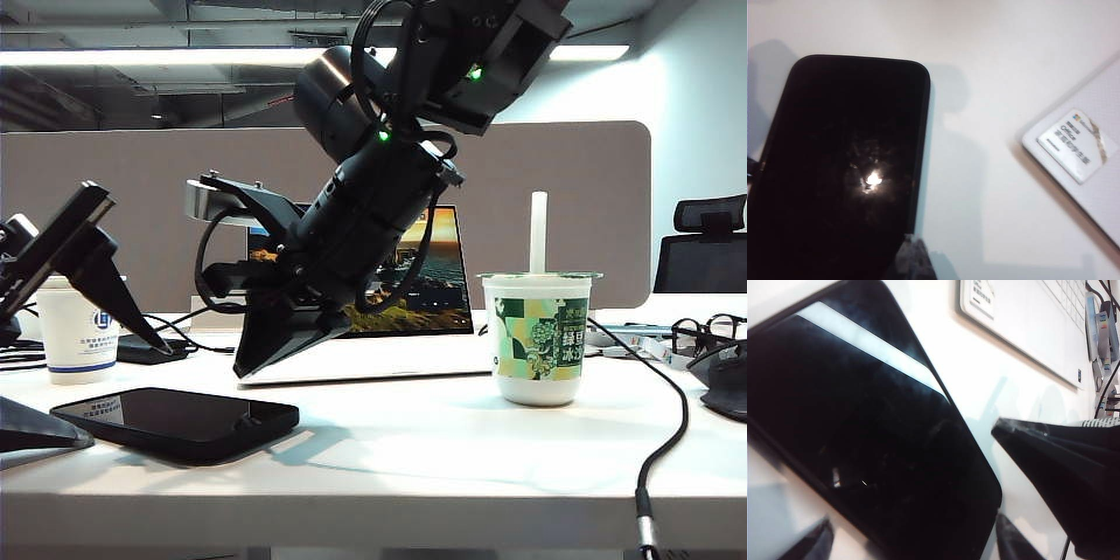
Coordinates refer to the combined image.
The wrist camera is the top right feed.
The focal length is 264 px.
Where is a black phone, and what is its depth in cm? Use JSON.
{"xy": [841, 176], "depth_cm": 12.9}
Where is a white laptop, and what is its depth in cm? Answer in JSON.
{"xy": [1079, 169], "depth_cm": 13.0}
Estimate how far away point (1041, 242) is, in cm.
12.6
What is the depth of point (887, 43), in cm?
16.5
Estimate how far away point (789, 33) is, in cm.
17.0
